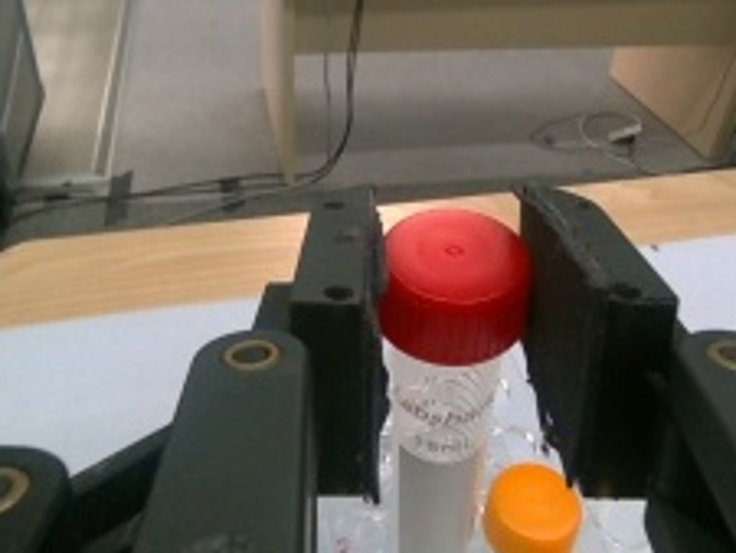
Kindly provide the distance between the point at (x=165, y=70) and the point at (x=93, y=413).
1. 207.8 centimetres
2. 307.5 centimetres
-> 1. 207.8 centimetres
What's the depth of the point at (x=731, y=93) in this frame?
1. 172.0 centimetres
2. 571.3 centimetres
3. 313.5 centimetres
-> 1. 172.0 centimetres
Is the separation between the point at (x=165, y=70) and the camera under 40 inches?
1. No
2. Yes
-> 1. No
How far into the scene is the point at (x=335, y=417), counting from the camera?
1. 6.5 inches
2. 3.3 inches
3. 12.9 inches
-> 2. 3.3 inches
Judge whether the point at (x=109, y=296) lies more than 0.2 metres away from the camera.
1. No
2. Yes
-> 2. Yes
